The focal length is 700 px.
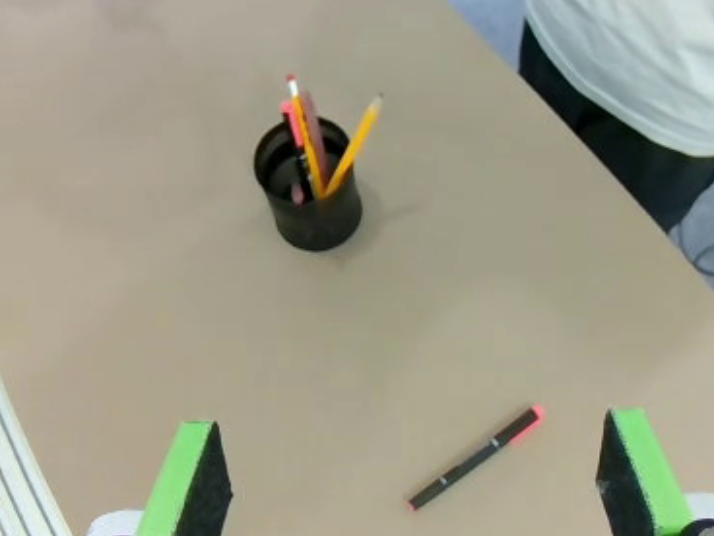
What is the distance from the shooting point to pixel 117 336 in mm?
626

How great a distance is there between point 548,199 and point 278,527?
14.89 inches

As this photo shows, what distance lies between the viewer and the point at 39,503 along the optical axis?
2.305 ft

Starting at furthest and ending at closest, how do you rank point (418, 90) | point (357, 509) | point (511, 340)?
point (418, 90)
point (511, 340)
point (357, 509)

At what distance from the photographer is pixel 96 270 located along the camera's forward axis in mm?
652

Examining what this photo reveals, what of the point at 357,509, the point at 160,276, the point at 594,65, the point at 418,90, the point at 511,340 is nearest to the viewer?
the point at 357,509

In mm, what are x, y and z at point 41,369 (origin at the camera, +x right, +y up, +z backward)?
(-298, -98, -620)

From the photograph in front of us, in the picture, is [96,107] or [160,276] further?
[96,107]

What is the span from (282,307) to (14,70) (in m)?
0.457

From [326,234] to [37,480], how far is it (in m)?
0.435

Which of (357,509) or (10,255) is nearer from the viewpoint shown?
(357,509)

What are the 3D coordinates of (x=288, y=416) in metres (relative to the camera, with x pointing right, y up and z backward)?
(-0.059, -0.125, -0.587)

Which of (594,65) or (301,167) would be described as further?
(594,65)

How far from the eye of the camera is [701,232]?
1.594m

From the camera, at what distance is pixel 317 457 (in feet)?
1.877

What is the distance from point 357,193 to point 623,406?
29.7 cm

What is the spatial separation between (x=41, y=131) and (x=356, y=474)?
19.51 inches

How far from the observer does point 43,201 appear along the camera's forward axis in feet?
2.255

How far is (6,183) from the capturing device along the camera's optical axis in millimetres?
699

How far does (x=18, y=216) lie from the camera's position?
2.241 ft

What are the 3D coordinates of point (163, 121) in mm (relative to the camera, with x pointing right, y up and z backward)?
(-203, 151, -709)

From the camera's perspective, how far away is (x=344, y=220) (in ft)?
2.002

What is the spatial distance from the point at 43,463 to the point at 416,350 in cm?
35.5
